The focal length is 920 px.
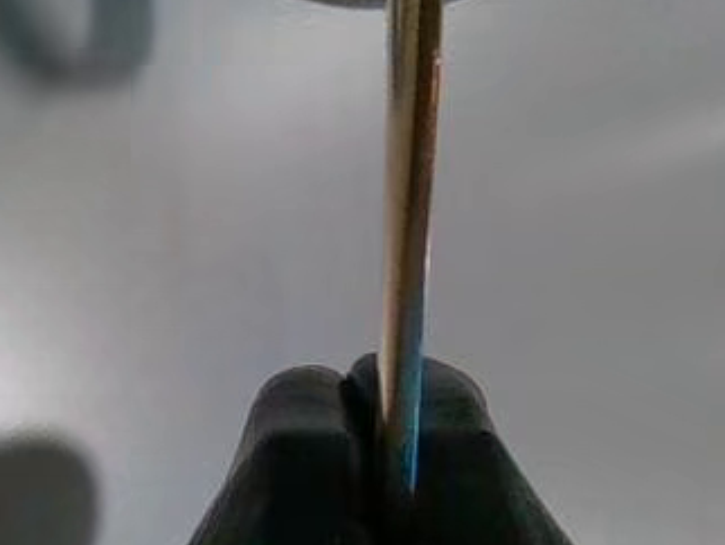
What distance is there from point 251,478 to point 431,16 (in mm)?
39

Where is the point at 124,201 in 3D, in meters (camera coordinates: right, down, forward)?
(-0.030, -0.009, 0.115)

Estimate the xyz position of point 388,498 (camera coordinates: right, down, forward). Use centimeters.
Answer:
(0.2, 1.8, 7.0)

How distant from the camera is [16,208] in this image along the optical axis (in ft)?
0.33

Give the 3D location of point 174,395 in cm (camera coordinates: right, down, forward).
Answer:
(-2.4, 1.6, 11.6)

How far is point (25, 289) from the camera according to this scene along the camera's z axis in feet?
0.33

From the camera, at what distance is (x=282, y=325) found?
0.14 meters

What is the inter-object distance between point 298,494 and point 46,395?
0.141 feet

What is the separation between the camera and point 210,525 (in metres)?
0.07

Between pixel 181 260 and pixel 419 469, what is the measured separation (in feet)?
0.20

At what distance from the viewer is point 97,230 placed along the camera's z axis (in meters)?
0.11

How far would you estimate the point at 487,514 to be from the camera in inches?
2.68

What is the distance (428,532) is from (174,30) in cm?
8.6

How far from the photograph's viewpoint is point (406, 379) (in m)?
0.07

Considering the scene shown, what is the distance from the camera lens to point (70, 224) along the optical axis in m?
0.11

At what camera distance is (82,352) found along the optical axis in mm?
105

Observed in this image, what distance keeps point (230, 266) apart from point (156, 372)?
0.86 inches
